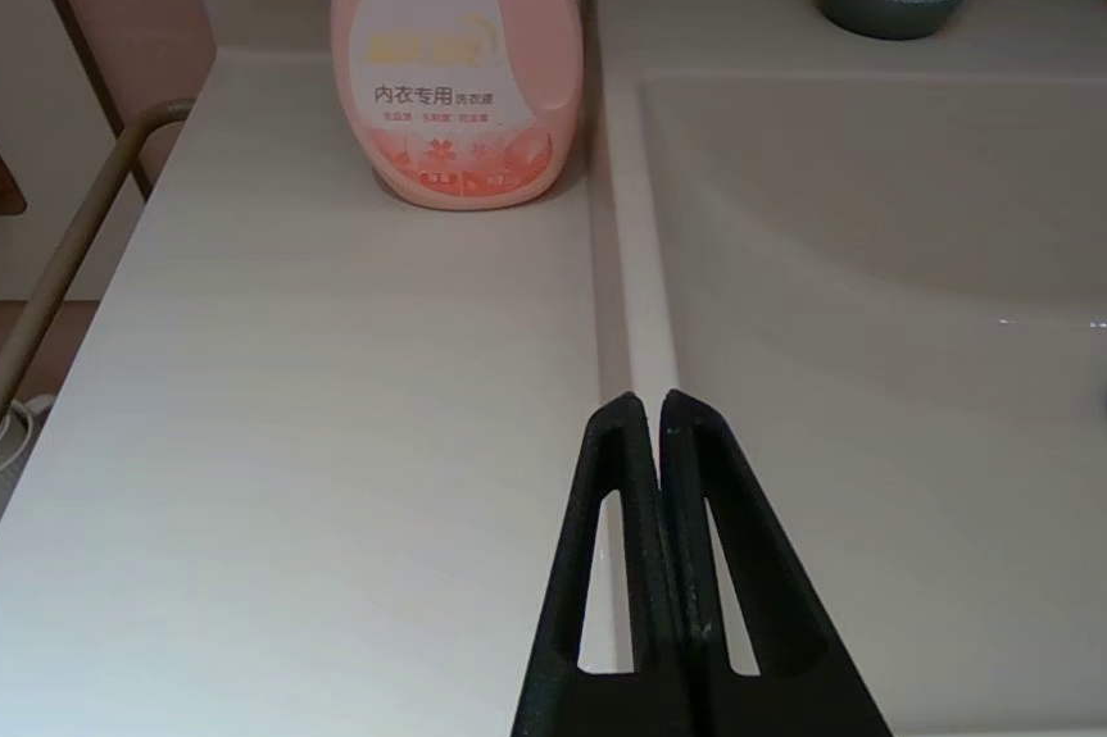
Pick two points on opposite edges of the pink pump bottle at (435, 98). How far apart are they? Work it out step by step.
True span: about 11.5 cm
Opposite edges: (340, 98), (580, 98)
Apparent span = 580 - 340 = 240 px
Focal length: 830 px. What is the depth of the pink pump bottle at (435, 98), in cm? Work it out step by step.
Depth = focal length * true span / apparent span = 830 * 11.5 / 240 = 39.8 cm
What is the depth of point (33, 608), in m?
0.31
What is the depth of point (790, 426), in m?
0.42
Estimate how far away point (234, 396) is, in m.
0.37
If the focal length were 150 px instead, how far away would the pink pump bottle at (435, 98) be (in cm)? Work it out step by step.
Depth = focal length * true span / apparent span = 150 * 11.5 / 240 = 7.2 cm
